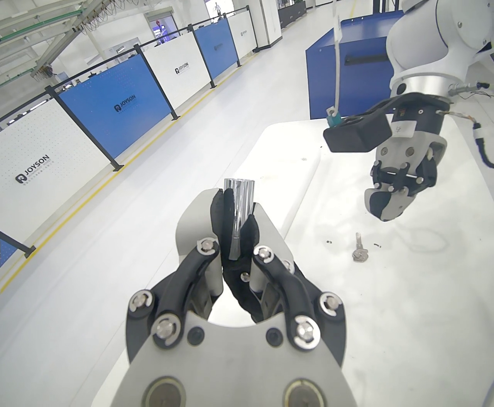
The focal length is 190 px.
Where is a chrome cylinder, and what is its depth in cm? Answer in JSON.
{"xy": [242, 188], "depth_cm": 11.5}
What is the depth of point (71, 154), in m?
2.198
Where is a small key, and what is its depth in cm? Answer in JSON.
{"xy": [361, 254], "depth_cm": 32.6}
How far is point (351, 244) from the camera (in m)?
0.346
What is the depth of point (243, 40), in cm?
458.2
